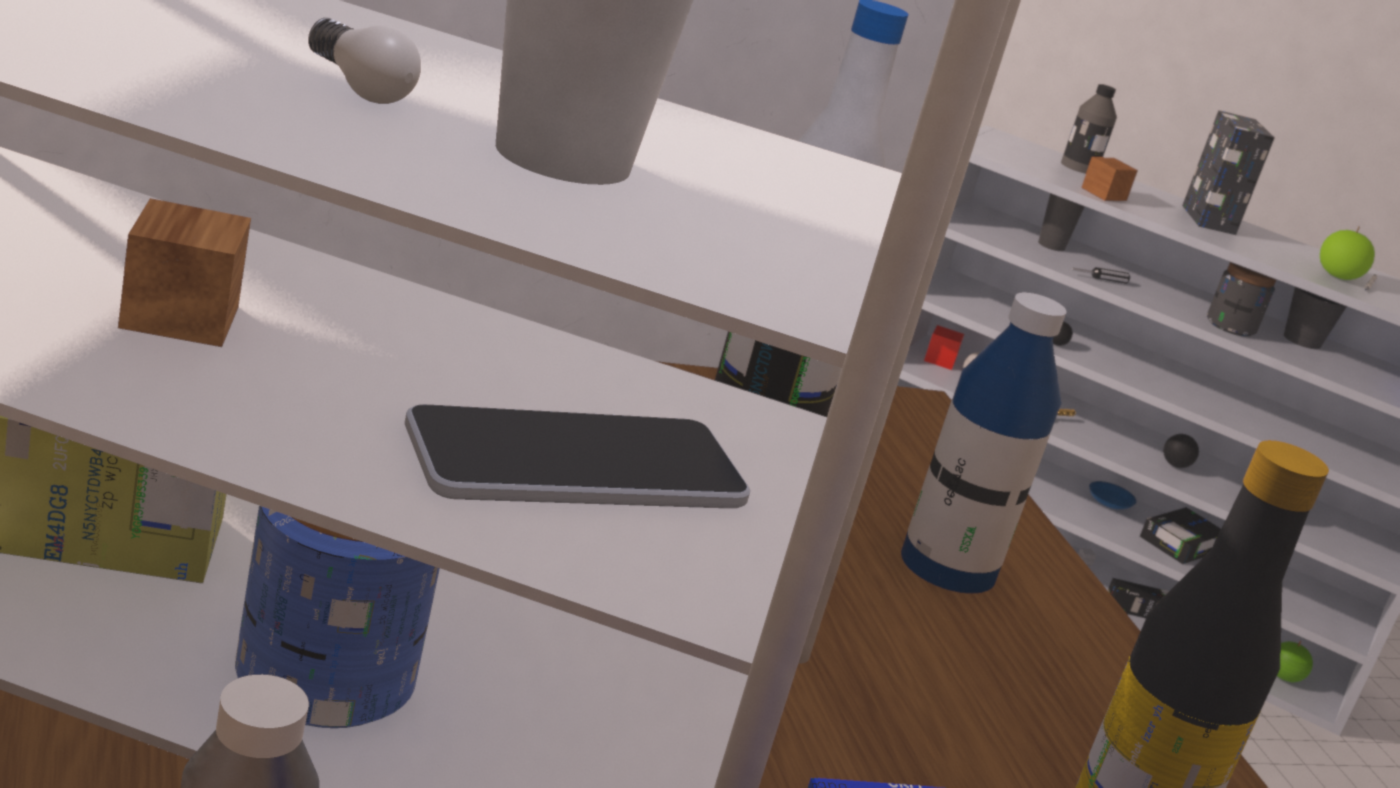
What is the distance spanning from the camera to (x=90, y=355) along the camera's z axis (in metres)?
0.749

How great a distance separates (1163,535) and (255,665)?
2287 mm

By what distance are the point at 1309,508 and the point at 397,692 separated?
40.3cm

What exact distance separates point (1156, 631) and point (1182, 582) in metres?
0.024

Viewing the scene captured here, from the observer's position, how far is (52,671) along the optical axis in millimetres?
762

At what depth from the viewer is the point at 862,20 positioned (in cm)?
99.9

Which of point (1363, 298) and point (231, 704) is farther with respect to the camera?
point (1363, 298)

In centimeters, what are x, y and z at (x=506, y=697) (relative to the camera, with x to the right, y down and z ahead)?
(-9.2, 14.4, 82.4)

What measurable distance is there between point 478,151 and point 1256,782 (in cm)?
54.2

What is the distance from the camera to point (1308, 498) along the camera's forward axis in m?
0.716

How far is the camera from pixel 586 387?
2.753 ft

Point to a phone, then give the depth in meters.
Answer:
(572,458), 0.753 meters

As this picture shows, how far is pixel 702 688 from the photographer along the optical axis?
2.855 feet

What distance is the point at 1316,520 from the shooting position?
2.779m

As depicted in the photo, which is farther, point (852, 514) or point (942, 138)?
point (852, 514)

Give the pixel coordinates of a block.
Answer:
[183, 272]

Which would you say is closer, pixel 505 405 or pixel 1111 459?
pixel 505 405

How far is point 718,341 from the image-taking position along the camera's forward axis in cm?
142.3

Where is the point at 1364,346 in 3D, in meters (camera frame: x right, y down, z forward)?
(1.055, -0.075, 2.754)
